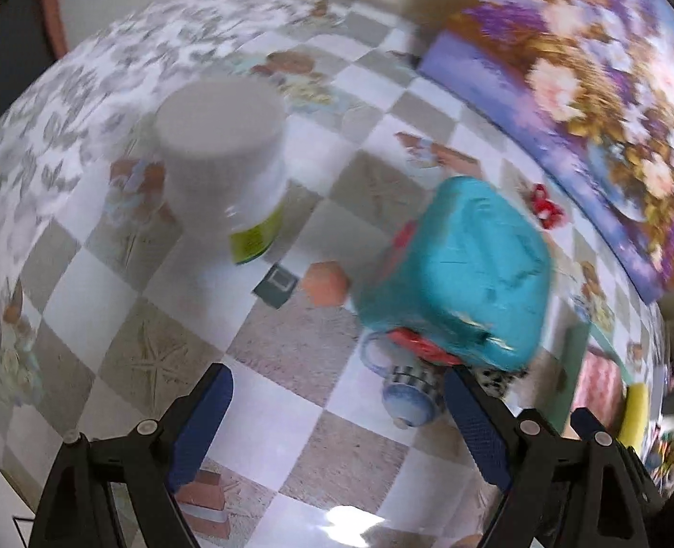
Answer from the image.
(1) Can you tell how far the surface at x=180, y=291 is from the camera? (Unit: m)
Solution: 0.160 metres
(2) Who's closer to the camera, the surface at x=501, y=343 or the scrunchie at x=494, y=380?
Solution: the surface at x=501, y=343
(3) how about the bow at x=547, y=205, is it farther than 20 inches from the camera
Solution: no
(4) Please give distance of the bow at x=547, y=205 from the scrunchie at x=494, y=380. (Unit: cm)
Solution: 20.2 centimetres
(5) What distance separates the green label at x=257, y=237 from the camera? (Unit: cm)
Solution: 13.9 centimetres
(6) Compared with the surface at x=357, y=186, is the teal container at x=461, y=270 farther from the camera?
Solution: no
